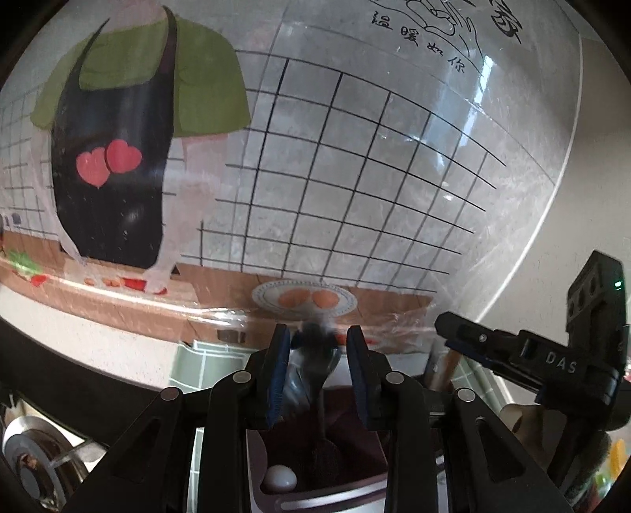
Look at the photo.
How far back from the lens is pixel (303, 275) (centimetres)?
24.3 centimetres
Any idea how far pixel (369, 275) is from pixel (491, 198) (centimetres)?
17.3 centimetres
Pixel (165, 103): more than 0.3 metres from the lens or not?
no
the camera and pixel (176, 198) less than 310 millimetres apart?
yes
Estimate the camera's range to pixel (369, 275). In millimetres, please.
256 millimetres
